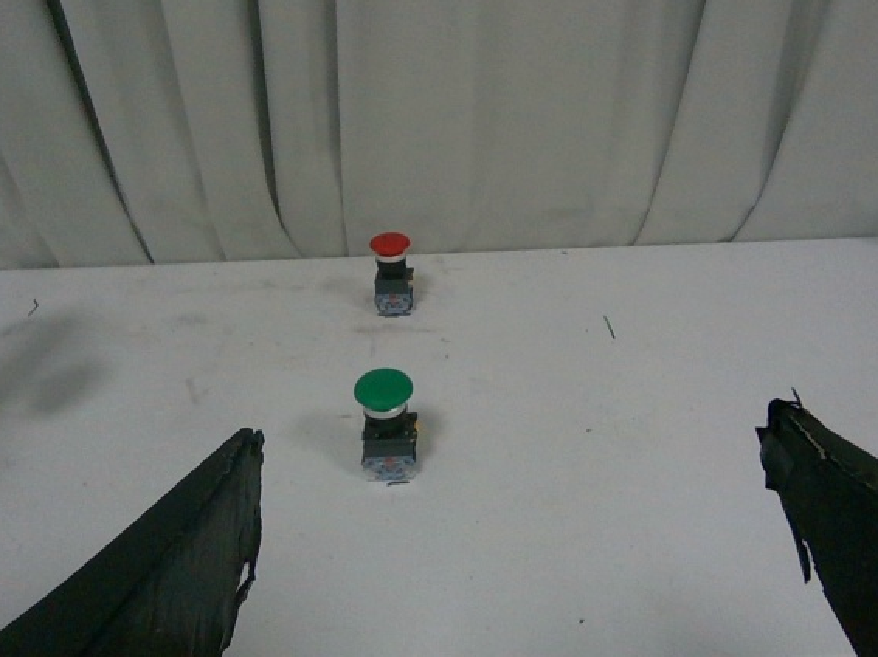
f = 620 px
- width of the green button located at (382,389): 3.7 centimeters
